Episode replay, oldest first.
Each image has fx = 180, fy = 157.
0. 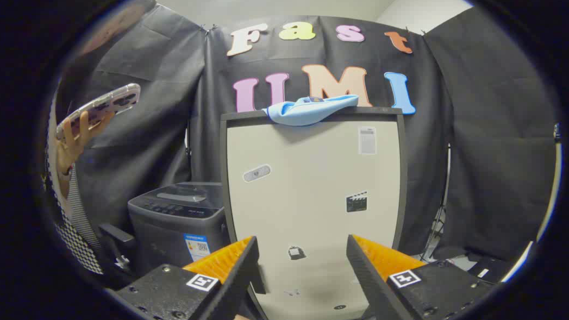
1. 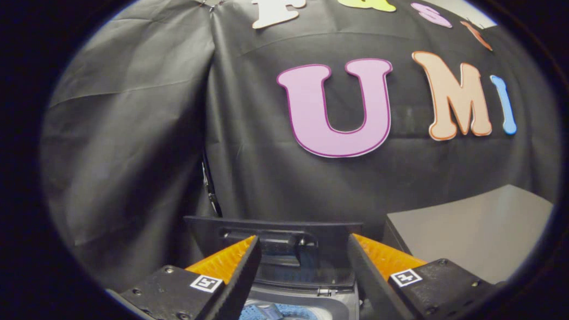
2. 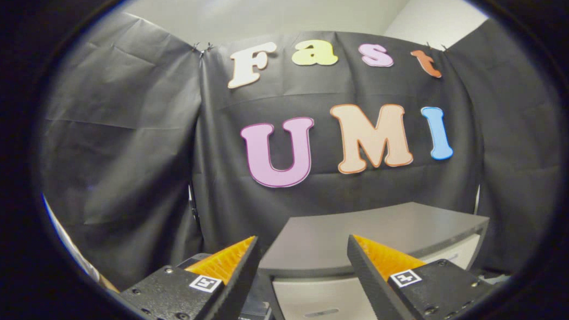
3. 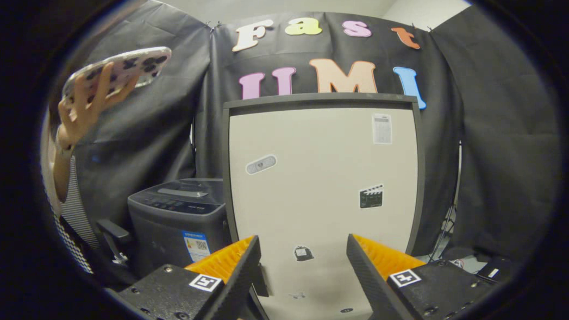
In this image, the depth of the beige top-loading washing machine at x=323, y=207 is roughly 29.2 cm.
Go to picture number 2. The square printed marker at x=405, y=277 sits 5.3 cm from the camera.
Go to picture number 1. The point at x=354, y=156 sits 44.0 cm from the camera.
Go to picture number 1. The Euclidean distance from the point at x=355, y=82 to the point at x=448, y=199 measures 49.1 cm.
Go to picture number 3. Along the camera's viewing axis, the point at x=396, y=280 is 5.5 cm out.
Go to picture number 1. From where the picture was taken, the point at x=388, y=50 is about 33.4 cm away.
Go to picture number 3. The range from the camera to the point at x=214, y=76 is 85.6 cm.
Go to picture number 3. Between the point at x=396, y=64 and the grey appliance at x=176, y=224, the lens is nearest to the grey appliance at x=176, y=224.
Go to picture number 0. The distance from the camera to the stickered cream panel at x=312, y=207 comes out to 32.6 cm.
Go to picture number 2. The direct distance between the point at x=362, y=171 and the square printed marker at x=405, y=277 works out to 61.1 cm.
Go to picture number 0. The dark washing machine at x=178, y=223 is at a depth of 35.3 cm.
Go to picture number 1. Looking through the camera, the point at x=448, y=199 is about 35.9 cm away.
